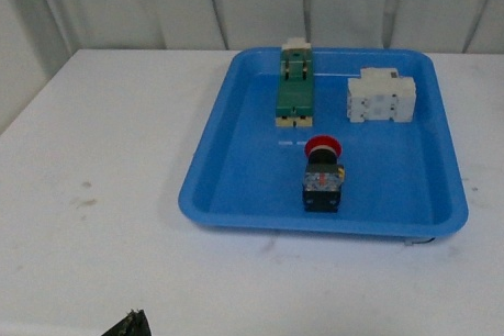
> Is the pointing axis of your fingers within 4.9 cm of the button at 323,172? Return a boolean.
False
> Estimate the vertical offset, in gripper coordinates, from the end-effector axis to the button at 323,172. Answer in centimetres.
Down: 9.8 cm
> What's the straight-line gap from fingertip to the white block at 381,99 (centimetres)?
44.7 cm
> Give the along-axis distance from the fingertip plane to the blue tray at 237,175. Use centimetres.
35.8 cm
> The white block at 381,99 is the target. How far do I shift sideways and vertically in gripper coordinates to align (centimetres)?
Right: 10.9 cm, down: 5.7 cm
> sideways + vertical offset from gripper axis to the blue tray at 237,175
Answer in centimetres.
Left: 5.3 cm, down: 12.0 cm
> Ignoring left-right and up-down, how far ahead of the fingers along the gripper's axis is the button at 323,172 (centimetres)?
31.2 cm
